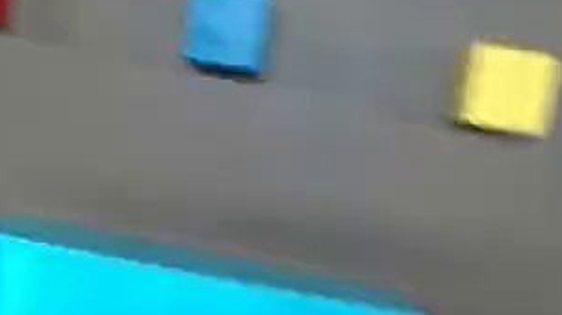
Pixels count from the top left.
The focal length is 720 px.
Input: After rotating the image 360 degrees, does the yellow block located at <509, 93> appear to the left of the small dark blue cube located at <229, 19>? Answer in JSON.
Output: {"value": "no"}
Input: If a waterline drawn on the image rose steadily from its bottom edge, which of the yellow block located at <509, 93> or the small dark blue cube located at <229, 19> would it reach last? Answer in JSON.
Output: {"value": "the small dark blue cube"}
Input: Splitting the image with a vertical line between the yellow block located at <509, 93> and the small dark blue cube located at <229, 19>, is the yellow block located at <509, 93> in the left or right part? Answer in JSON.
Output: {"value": "right"}
